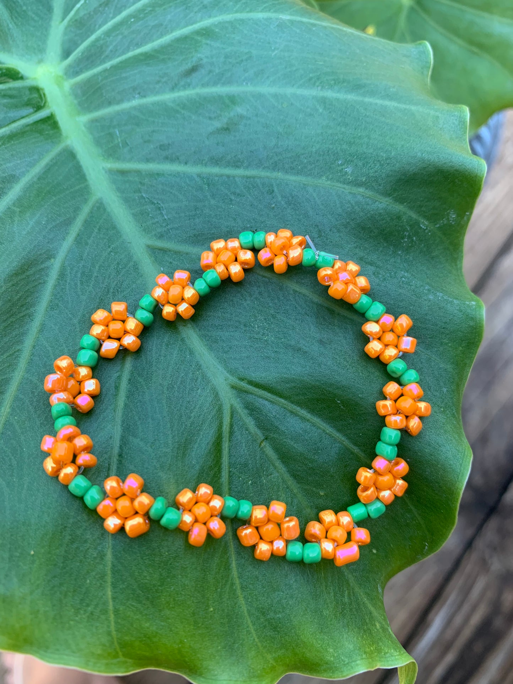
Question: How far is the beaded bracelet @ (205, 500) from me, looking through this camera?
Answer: 12.9cm

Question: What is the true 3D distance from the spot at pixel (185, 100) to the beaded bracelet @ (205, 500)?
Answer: 7.7cm

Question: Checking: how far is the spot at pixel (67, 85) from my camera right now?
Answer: 13.9cm

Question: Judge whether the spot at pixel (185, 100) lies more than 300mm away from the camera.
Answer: no

